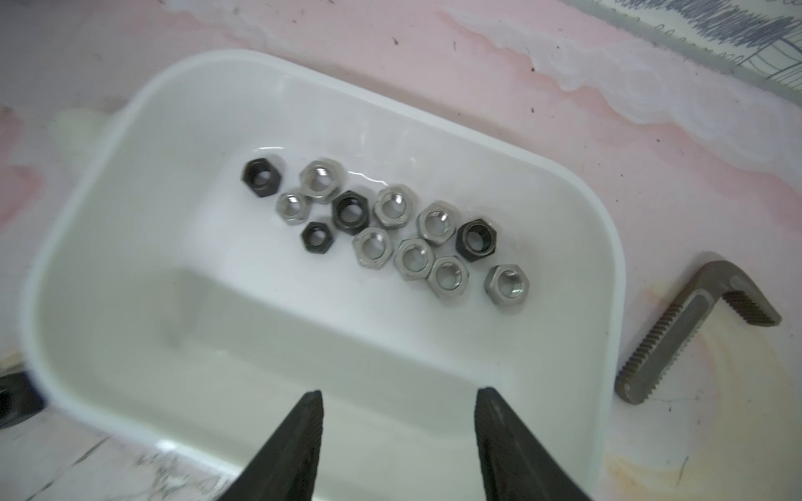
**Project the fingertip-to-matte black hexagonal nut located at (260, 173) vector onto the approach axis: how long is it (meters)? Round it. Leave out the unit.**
0.13

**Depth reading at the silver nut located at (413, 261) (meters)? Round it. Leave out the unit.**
0.19

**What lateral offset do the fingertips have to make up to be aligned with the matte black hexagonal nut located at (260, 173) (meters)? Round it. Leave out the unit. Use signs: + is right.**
-0.09

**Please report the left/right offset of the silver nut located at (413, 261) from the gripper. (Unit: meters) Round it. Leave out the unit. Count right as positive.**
0.01

